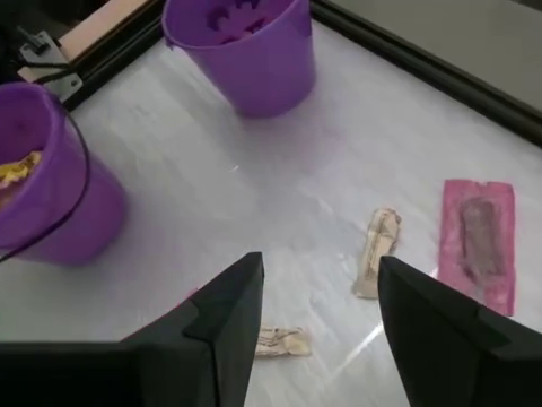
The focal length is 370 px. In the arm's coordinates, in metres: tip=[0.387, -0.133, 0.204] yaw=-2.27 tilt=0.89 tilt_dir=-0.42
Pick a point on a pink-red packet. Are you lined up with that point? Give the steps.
Pink-red packet: pixel (478, 240)
Where the gripper would land if lowered vertically: (388, 346)
Gap right in the image ≈ 0.080 m
Gap up in the image ≈ 0.078 m
Image right, in the arm's axes = (cos(yaw), sin(yaw)) = (cos(-2.27), sin(-2.27)) = (-0.644, -0.765)
Image up, in the arm's axes = (-sin(yaw), cos(yaw)) = (0.765, -0.644)
Move = gap right · image right + gap up · image up = 0.080 · (-0.644, -0.765) + 0.078 · (0.765, -0.644) = (0.008, -0.111) m
Target = tip + move = (0.387, -0.133) + (0.008, -0.111) = (0.395, -0.244) m
Distance to move = √(0.008² + (-0.111)²) = 0.111 m
Lined up (within 0.02 m)? 0.111 ≥ 0.02, so no
